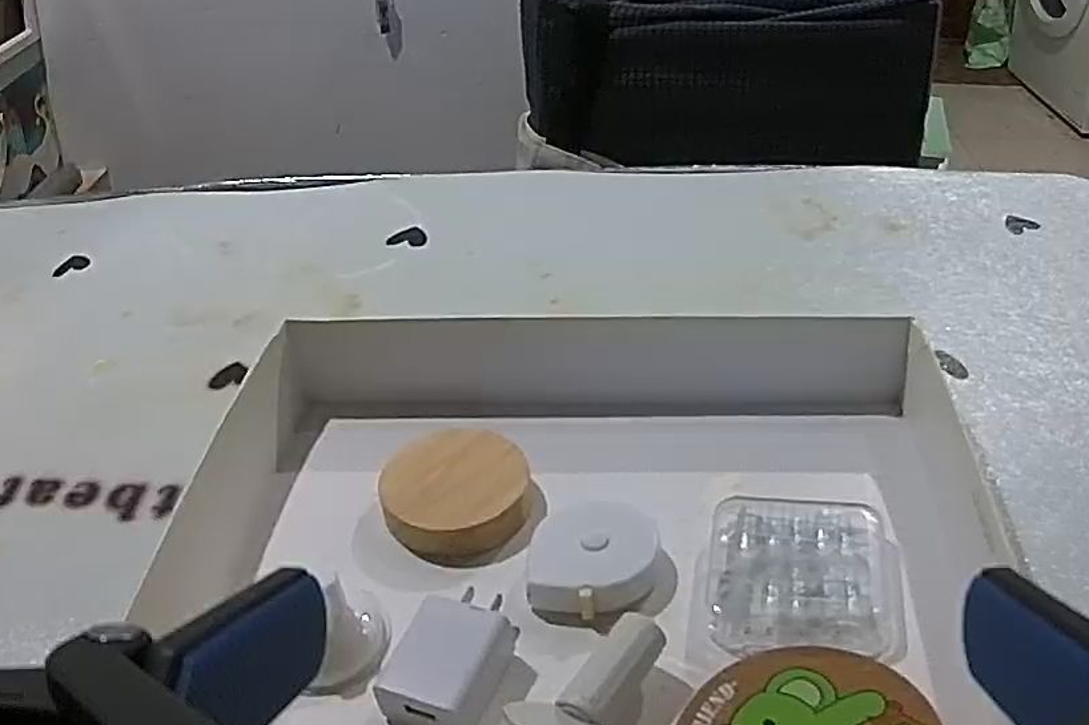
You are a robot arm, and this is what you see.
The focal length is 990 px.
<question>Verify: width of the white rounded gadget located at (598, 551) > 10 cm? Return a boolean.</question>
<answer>false</answer>
